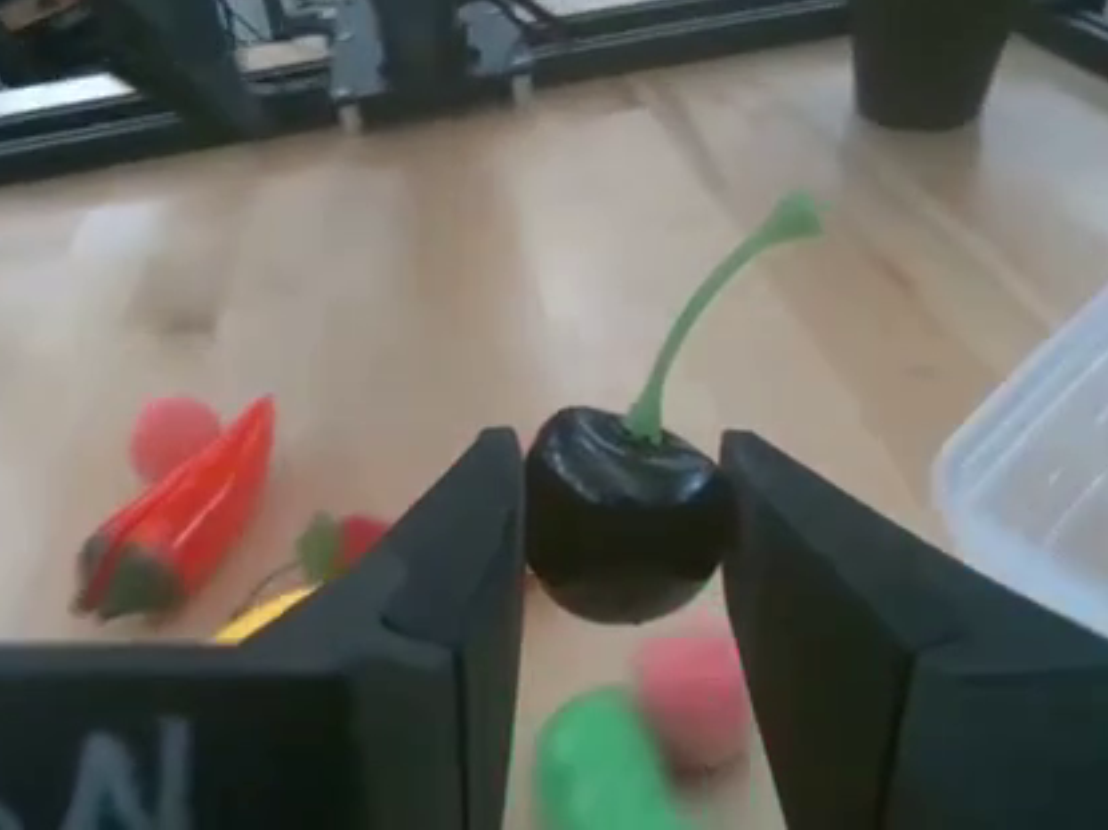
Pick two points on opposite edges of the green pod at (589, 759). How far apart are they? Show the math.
Real size: about 2.8 cm
Endpoints: (537, 759), (660, 759)
Size in pixels = 660 - 537 = 123 px
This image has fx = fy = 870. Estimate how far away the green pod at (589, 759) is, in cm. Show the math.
Depth = focal length * real size / size in pixels = 870 * 2.8 / 123 = 19.8 cm
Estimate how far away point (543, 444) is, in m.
0.10
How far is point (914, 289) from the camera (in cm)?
35.5
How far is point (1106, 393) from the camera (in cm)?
25.1
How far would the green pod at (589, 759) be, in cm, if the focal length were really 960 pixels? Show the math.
Depth = focal length * real size / size in pixels = 960 * 2.8 / 123 = 21.9 cm
